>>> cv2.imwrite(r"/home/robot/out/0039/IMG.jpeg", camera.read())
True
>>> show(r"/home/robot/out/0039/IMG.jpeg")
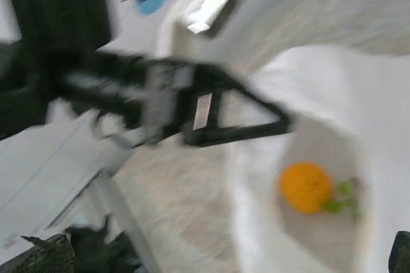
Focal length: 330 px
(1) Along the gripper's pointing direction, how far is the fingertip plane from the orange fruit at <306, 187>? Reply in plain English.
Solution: 0.273 metres from the fingertips.
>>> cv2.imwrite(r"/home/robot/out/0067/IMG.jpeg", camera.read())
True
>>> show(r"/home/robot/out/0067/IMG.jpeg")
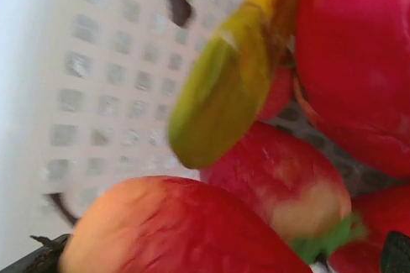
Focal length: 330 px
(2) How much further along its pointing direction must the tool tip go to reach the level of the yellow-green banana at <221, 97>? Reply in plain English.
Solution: The yellow-green banana at <221, 97>: 0.008 metres.
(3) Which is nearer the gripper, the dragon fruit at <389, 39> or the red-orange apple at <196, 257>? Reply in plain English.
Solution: The red-orange apple, it's closer.
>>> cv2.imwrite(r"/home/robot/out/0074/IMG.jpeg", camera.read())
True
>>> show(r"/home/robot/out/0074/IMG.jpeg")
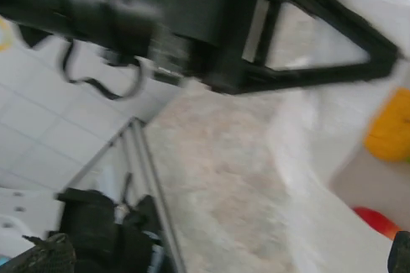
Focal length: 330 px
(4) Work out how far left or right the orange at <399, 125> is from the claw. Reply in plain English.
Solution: I'd say 0.149 metres right.
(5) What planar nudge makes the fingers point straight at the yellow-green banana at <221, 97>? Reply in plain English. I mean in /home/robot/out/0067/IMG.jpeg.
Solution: Needs 0.003 metres left and 0.044 metres up to point at the yellow-green banana at <221, 97>.
